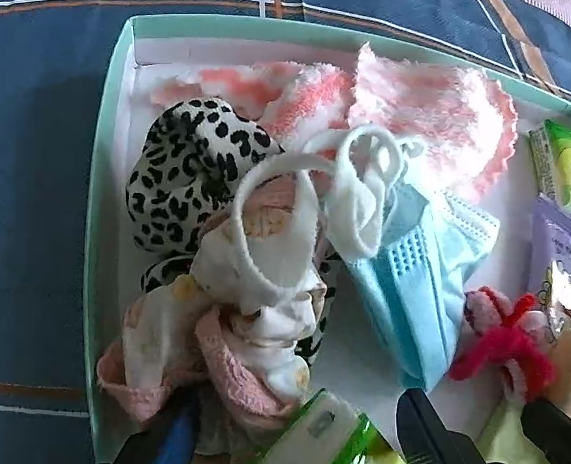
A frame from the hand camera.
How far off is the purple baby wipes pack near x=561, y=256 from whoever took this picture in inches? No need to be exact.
The depth is 7 inches.
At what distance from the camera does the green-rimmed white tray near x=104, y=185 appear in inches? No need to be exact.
Depth: 5 inches.
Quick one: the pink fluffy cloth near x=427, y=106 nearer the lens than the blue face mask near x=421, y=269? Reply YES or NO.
NO
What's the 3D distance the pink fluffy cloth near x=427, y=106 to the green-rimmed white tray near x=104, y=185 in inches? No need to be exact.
Estimated: 5 inches.
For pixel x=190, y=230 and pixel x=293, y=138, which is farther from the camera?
Farther: pixel x=293, y=138
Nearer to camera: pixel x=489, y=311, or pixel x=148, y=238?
Pixel x=148, y=238, I think.
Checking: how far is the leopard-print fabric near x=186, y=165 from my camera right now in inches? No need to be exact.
It's about 5 inches away.
